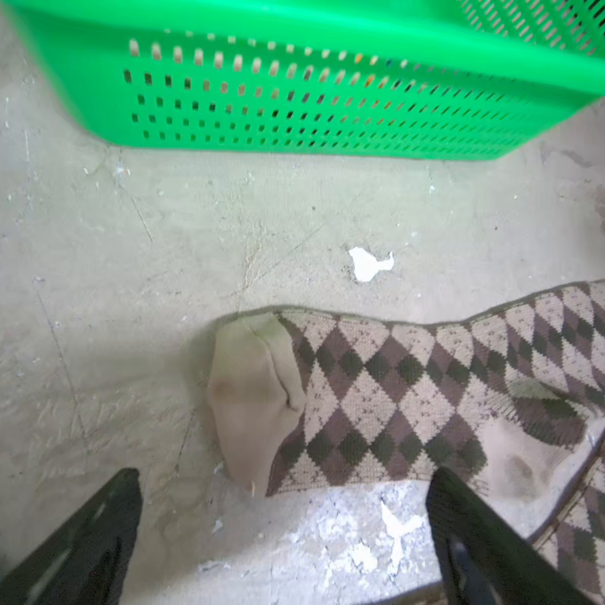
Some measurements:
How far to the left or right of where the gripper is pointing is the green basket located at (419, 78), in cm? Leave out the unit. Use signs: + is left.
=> -6
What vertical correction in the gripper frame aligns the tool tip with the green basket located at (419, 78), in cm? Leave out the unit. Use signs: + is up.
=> 10
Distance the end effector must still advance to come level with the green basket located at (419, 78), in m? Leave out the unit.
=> 0.12
